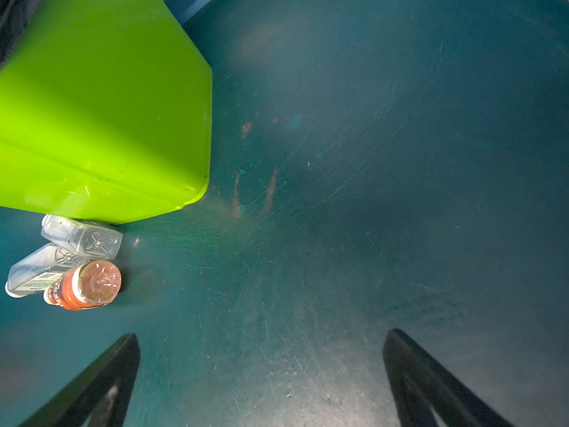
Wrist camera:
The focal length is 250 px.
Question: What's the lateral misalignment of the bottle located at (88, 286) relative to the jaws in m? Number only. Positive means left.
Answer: +0.211

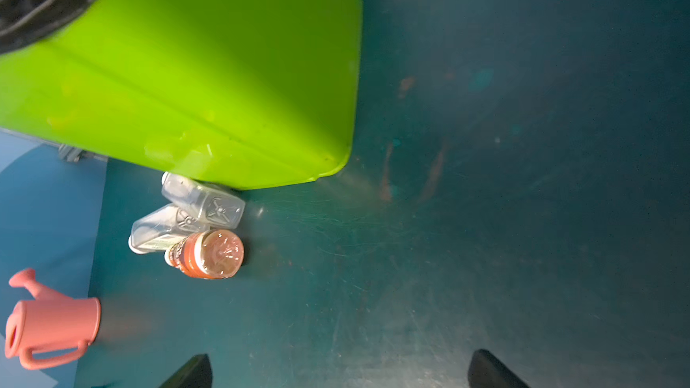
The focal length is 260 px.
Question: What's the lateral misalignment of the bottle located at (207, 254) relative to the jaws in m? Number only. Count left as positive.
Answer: +0.141

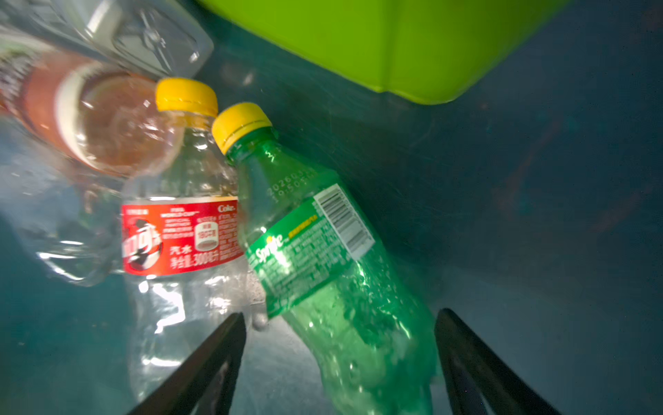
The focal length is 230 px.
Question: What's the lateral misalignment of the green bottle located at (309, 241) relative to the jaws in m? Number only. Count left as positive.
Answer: +0.008

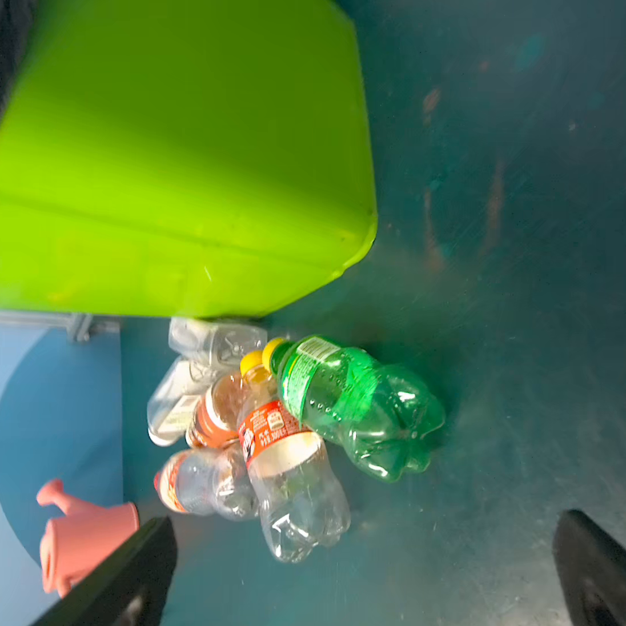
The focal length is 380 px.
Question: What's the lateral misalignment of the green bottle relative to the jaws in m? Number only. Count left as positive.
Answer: -0.011

